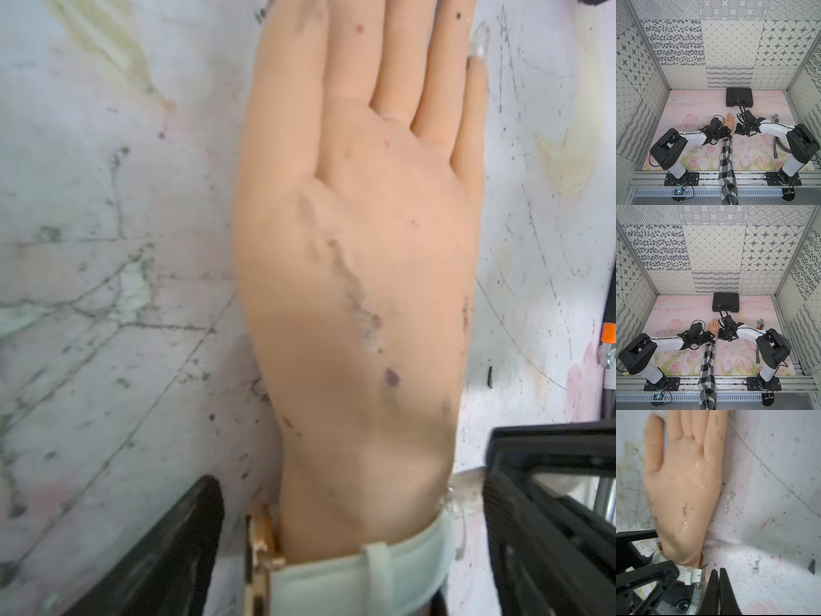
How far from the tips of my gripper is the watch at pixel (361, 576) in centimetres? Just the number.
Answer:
2
